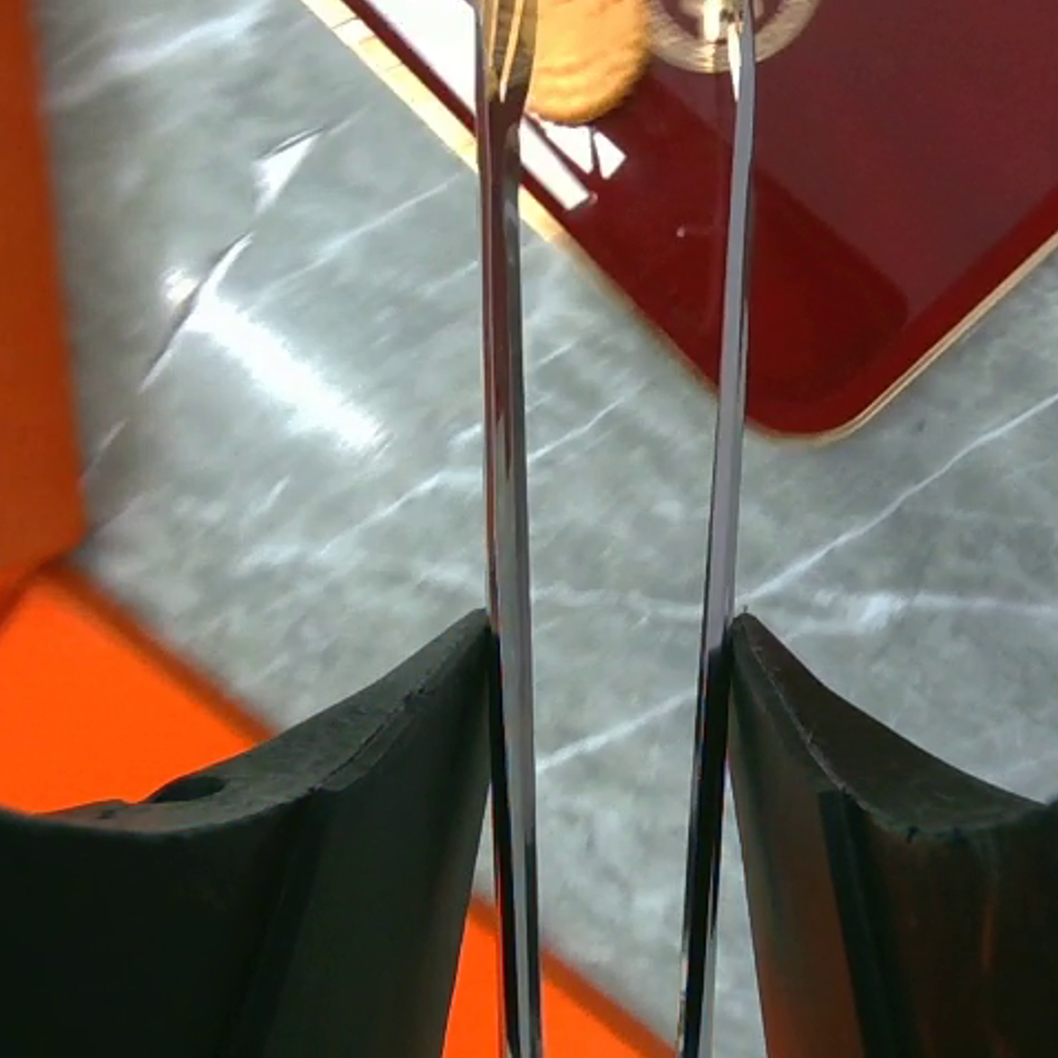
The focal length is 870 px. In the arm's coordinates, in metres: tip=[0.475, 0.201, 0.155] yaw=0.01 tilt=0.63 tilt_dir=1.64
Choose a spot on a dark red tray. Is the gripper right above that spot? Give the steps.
Dark red tray: pixel (941, 133)
Where the gripper would land: (646, 478)
Error right in the image ≈ 0.085 m
Error up in the image ≈ 0.102 m
Image right, in the arm's axes = (cos(yaw), sin(yaw)) = (cos(0.01), sin(0.01)) = (1.000, 0.010)
Image up, in the arm's axes = (-sin(yaw), cos(yaw)) = (-0.010, 1.000)
Move = error right · image right + error up · image up = 0.085 · (1.000, 0.010) + 0.102 · (-0.010, 1.000) = (0.084, 0.103) m
Target = tip + move = (0.475, 0.201) + (0.084, 0.103) = (0.559, 0.304) m
Distance to move = √(0.084² + 0.103²) = 0.133 m
Lined up (within 0.02 m)? 0.133 ≥ 0.02, so no
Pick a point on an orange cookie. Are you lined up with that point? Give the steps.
Orange cookie: pixel (592, 38)
Where the gripper would land: (646, 478)
Error right in the image ≈ -0.014 m
Error up in the image ≈ 0.124 m
Image right, in the arm's axes = (cos(yaw), sin(yaw)) = (cos(0.01), sin(0.01)) = (1.000, 0.010)
Image up, in the arm's axes = (-sin(yaw), cos(yaw)) = (-0.010, 1.000)
Move = error right · image right + error up · image up = -0.014 · (1.000, 0.010) + 0.124 · (-0.010, 1.000) = (-0.015, 0.124) m
Target = tip + move = (0.475, 0.201) + (-0.015, 0.124) = (0.460, 0.325) m
Distance to move = √((-0.015)² + 0.124²) = 0.125 m
Lined up (within 0.02 m)? 0.125 ≥ 0.02, so no
